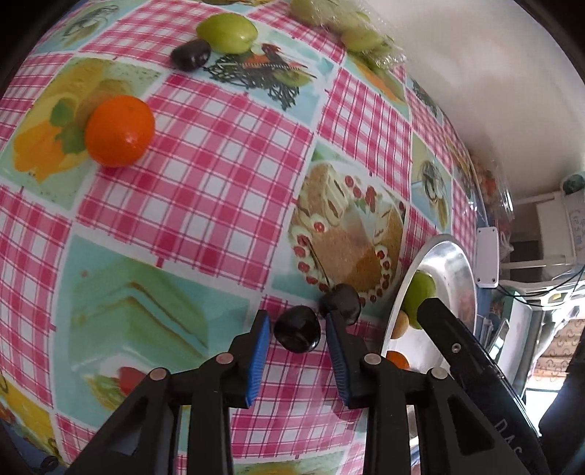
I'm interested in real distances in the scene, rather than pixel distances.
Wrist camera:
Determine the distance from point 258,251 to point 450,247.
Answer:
about 204 mm
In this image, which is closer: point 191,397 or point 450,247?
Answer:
point 191,397
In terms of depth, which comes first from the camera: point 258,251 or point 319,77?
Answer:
point 258,251
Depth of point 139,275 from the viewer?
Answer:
about 97 mm
